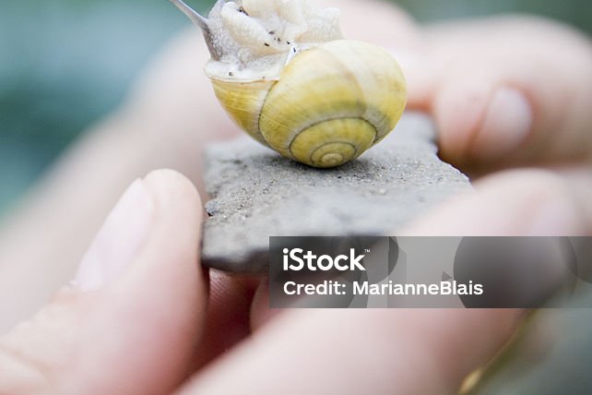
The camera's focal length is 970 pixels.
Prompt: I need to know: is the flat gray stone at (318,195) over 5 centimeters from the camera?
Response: yes

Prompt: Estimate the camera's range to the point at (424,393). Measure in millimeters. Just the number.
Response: 82

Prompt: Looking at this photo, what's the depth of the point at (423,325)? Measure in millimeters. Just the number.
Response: 81

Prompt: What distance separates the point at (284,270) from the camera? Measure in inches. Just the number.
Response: 3.5

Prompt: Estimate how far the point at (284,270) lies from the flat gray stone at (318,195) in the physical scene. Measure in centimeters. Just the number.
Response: 1.0

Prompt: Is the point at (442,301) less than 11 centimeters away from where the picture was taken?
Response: yes

